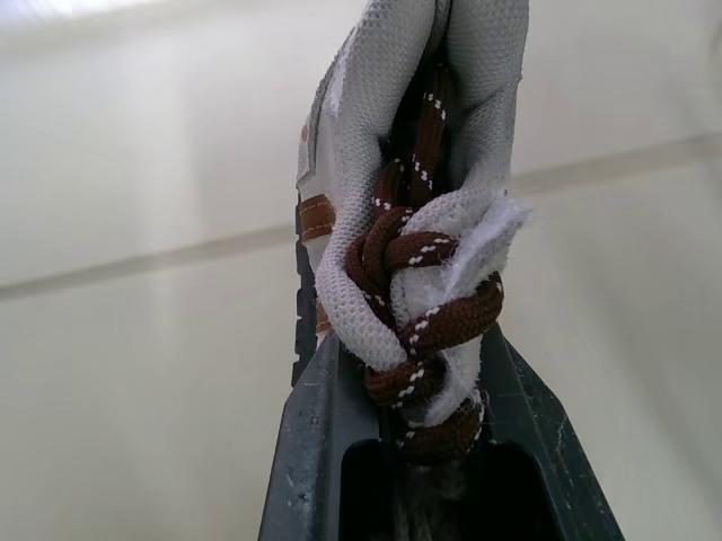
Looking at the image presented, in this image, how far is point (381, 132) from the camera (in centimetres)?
7.8

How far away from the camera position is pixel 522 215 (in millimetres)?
65

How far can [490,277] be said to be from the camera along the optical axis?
0.065m

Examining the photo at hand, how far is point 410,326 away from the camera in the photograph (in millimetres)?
63

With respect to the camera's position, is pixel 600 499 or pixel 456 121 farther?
pixel 456 121

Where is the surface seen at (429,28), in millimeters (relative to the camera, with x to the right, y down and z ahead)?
(10, -39, 72)

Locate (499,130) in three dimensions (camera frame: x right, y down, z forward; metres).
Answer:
(0.023, -0.024, 0.077)

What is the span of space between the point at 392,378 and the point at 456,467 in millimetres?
17

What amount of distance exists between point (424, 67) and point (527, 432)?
6.2 cm

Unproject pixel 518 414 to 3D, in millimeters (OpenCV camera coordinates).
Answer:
(22, 21, 64)

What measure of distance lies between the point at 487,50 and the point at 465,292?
0.041 m

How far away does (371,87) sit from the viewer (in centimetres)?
7.3

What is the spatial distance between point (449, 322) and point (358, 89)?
1.62 inches

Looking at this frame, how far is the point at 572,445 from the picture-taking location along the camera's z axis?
0.061 meters

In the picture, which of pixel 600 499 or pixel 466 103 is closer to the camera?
pixel 600 499

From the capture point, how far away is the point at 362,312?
6.5cm

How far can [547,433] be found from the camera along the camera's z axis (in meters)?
0.062

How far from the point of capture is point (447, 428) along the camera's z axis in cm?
6.3

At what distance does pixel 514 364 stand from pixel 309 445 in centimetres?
3.5

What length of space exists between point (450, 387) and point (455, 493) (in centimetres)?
1.7
